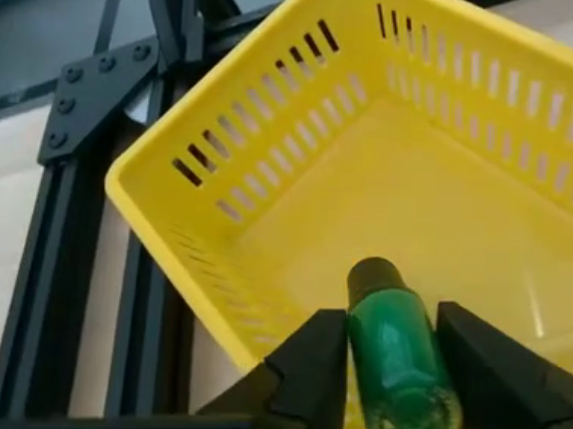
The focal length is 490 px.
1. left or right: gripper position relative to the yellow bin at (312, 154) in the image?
right
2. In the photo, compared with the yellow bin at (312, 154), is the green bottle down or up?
down
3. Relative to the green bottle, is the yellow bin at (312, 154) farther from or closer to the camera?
farther
